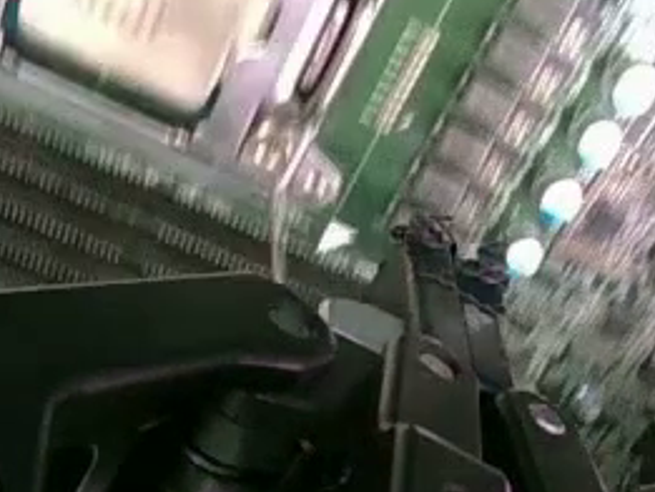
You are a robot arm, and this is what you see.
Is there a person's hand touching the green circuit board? No, there isn't.
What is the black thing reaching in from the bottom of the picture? It is a black robotic gripper with jointed fingers.
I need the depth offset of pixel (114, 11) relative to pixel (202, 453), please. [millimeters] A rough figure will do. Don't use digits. eighty-five millimetres
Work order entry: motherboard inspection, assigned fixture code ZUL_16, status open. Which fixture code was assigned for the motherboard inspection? ZUL_16
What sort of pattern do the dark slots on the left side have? Parallel rows of tiny ridges
